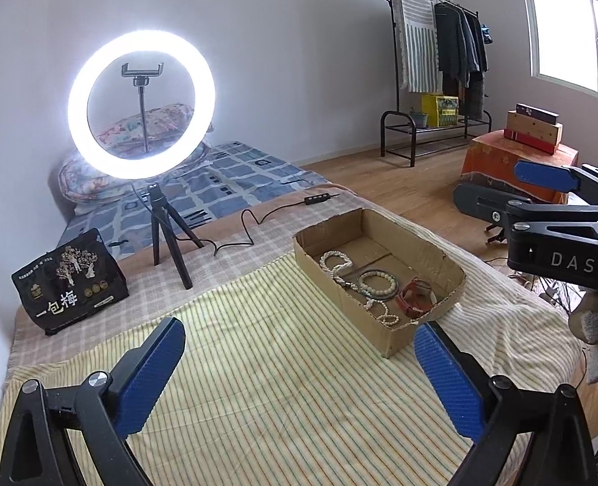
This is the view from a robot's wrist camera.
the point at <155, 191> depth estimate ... 45 cm
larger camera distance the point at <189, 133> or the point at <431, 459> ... the point at <189, 133>
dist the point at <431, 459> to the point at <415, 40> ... 221 cm
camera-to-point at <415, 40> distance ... 147 cm
